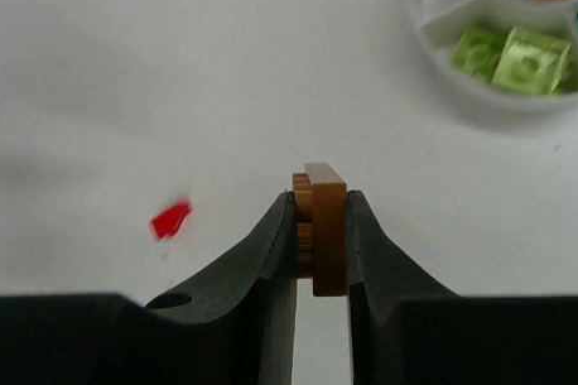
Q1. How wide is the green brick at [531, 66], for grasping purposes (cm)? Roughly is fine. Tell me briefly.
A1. Around 3 cm, I'd say.

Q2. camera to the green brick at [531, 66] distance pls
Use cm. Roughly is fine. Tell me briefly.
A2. That's 27 cm.

